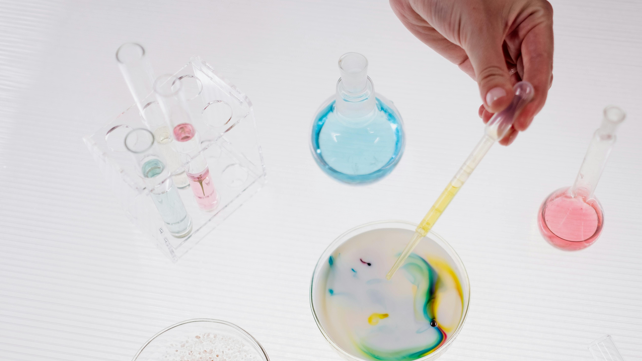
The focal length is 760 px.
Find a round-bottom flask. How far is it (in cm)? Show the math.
Position in the image: (356, 127)
Opposite edges: (352, 53), (359, 182)
Size in the image = sqrt((359 - 352)^2 + (182 - 53)^2) = 129 px
Actual size ≈ 8.1 cm
Distance from the camera = focal length * actual size / size in the image = 760 * 8.1 / 129 = 47.7 cm
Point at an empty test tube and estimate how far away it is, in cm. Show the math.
Position in the image: (148, 106)
Opposite edges: (124, 44), (182, 187)
Size in the image = sqrt((182 - 124)^2 + (187 - 44)^2) = 154 px
Actual size ≈ 8.7 cm
Distance from the camera = focal length * actual size / size in the image = 760 * 8.7 / 154 = 42.9 cm
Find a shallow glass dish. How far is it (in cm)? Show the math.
Position in the image: (405, 336)
Opposite edges: (315, 321), (466, 271)
Size in the image = sqrt((466 - 315)^2 + (321 - 271)^2) = 159 px
Actual size ≈ 9.1 cm
Distance from the camera = focal length * actual size / size in the image = 760 * 9.1 / 159 = 43.5 cm
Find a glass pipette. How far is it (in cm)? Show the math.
Position in the image: (469, 166)
Opposite edges: (387, 279), (530, 84)
Size in the image = sqrt((530 - 387)^2 + (279 - 84)^2) = 242 px
Actual size ≈ 13.2 cm
Distance from the camera = focal length * actual size / size in the image = 760 * 13.2 / 242 = 41.5 cm
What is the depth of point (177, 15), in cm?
54.9
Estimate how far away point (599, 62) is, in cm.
54.0
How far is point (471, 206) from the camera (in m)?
0.49
